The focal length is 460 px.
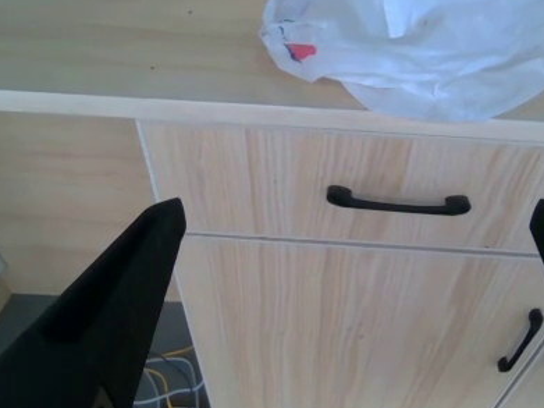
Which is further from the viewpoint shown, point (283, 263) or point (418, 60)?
point (283, 263)

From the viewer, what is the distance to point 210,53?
0.422m

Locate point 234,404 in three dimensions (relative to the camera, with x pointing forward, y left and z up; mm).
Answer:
(691, 56, -306)

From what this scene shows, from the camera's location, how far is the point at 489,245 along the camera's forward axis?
0.420 metres

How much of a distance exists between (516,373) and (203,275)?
42.9 centimetres

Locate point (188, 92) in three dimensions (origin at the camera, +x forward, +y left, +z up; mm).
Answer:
(371, 63, 85)

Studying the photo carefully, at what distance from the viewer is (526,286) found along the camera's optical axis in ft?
1.480

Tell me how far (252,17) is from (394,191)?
9.43 inches

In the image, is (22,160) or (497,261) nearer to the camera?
(497,261)

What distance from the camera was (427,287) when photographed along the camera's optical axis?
1.540 feet

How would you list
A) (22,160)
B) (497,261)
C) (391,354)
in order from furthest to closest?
(22,160)
(391,354)
(497,261)

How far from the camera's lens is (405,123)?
34.3 cm

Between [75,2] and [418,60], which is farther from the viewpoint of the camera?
[75,2]

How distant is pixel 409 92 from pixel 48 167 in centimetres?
89.0

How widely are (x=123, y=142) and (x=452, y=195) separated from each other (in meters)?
0.729

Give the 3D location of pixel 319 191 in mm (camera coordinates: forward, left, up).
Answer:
(402, -43, 10)

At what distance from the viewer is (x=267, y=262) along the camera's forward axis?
0.471 m

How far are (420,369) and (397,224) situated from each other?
0.270 metres

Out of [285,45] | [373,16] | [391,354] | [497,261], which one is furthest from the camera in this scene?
[391,354]

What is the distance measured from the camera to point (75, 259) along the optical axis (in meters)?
1.219

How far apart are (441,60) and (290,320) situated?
1.127 ft

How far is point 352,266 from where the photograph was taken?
0.460 metres

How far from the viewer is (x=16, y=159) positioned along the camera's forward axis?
101.5 centimetres
